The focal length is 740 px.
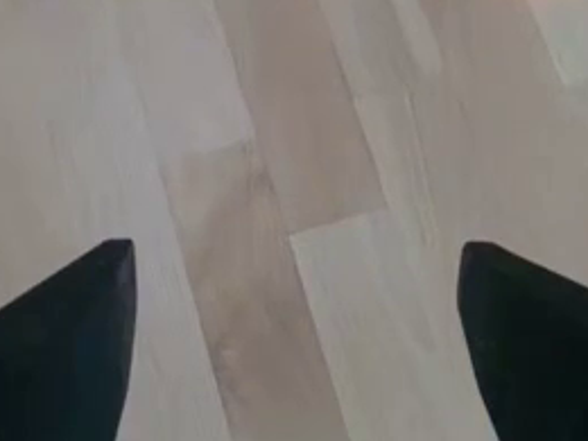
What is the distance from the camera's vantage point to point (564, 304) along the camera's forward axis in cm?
8.8

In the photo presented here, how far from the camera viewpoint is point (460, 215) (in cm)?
33.7

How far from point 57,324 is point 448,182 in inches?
10.98

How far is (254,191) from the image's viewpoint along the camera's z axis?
13.18 inches

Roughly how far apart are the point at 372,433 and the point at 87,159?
17.5 cm

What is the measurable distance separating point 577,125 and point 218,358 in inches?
7.64

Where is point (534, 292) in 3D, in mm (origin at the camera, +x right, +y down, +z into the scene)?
(28, 8, 91)

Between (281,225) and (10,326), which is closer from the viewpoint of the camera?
(10,326)

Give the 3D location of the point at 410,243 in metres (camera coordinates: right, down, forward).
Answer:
(0.051, 0.009, 0.333)

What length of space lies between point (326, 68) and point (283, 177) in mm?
57

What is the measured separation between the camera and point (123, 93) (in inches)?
13.42

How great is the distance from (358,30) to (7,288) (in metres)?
0.203

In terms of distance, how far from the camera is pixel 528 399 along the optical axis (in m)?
0.091

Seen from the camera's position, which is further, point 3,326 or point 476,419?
point 476,419

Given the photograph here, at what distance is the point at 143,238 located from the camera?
1.080ft

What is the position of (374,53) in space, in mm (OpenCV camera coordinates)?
(37, -80, 349)

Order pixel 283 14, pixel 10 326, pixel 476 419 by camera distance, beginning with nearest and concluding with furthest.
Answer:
pixel 10 326 → pixel 476 419 → pixel 283 14

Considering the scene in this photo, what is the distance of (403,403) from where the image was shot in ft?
1.055

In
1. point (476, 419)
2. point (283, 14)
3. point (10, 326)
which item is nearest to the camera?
point (10, 326)

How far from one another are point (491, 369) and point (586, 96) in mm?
282

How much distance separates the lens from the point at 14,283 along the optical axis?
0.323 m

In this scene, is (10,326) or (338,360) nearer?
(10,326)

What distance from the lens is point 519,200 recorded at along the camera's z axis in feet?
1.111
